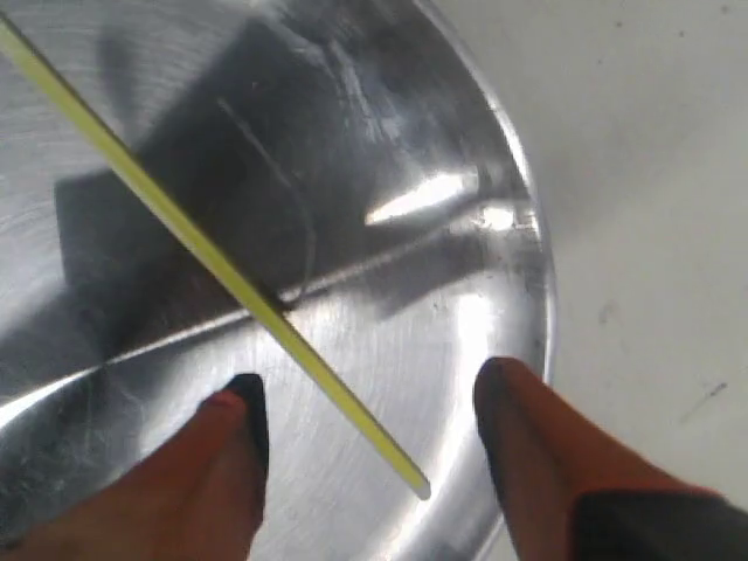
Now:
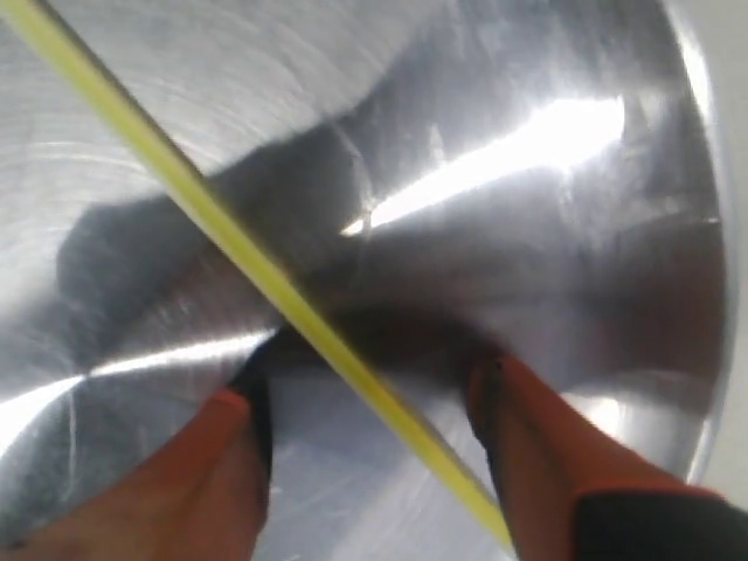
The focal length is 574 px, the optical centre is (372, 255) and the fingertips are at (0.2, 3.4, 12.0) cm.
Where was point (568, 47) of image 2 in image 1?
[441, 134]
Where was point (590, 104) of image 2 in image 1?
[458, 171]
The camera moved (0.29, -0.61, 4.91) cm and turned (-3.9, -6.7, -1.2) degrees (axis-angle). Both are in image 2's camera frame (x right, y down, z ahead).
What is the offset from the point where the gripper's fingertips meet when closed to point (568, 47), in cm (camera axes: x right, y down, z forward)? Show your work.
Match in image 1: (441, 134)
Lens distortion: small
Without the rotation = (441, 134) rotated by (3.9, 6.7, 1.2) degrees = (515, 92)
Shift in x = 515 - 568 = -53 px
Pixels from centre = 515 - 372 = 143 px
Depth = (focal length · move right - pixels from centre · move ahead) / shift = (574 · 0.29 - 143 · 4.91) / (-53) = (166.46 - 702.13) / (-53) = -535.67 / (-53) = 10.1 cm
Right of the camera = (x - centre x) · depth / focal length = (568 - 372) · 10.1 / 574 = 3.4 cm
Down from the camera = (y - centre y) · depth / focal length = (47 - 255) · 10.1 / 574 = -3.7 cm
From the fingertips = (right, down, depth) - fingertips = (3.4, -3.7, 10.1) - (0.2, 3.4, 12.0) = (3.2, -7.1, -1.9) cm
Would the fingertips close on that exact spot? no
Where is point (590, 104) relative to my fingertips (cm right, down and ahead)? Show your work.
Match in image 1: (458, 171)
Lens distortion: small
Without the rotation = (458, 171) rotated by (3.9, 6.7, 1.2) degrees = (532, 131)
Shift in x = 532 - 590 = -58 px
Pixels from centre = 532 - 372 = 160 px
Depth = (focal length · move right - pixels from centre · move ahead) / shift = (574 · 0.29 - 160 · 4.91) / (-58) = (166.46 - 785.6) / (-58) = -619.14 / (-58) = 10.7 cm
Right of the camera = (x - centre x) · depth / focal length = (590 - 372) · 10.7 / 574 = 4.1 cm
Down from the camera = (y - centre y) · depth / focal length = (104 - 255) · 10.7 / 574 = -2.8 cm
From the fingertips = (right, down, depth) - fingertips = (4.1, -2.8, 10.7) - (0.2, 3.4, 12.0) = (3.9, -6.2, -1.3) cm
Would the fingertips close on that exact spot? no
